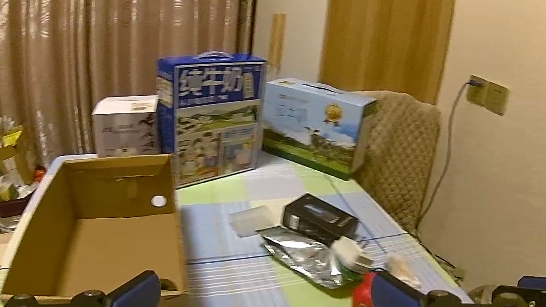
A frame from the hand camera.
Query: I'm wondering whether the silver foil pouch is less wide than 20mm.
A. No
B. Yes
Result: A
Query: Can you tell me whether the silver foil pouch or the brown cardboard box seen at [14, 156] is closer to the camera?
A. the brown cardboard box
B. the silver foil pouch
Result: B
